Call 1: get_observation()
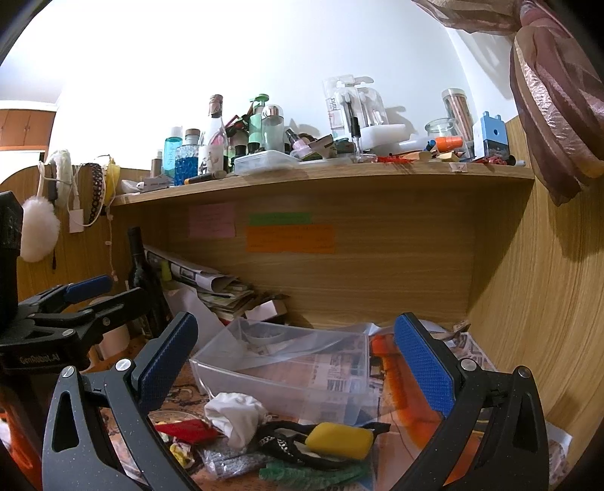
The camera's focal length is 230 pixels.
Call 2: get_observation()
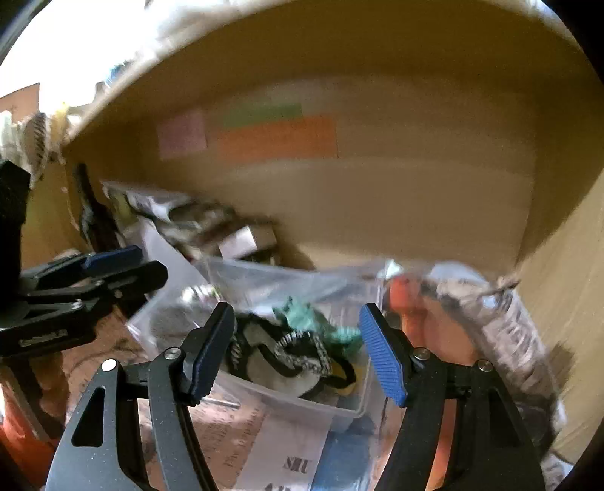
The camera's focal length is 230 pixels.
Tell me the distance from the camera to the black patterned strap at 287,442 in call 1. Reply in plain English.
About 0.179 metres from the camera.

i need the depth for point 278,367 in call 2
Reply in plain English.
I'd estimate 0.191 metres.

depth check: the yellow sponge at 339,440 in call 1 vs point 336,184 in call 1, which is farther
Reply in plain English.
point 336,184 in call 1

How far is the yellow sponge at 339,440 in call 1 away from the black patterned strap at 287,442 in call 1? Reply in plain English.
roughly 0.053 metres

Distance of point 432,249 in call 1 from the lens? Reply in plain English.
It's about 0.428 metres away.

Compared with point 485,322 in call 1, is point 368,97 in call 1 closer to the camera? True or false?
False

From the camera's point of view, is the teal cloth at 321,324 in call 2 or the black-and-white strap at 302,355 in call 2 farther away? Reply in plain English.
Looks like the teal cloth.

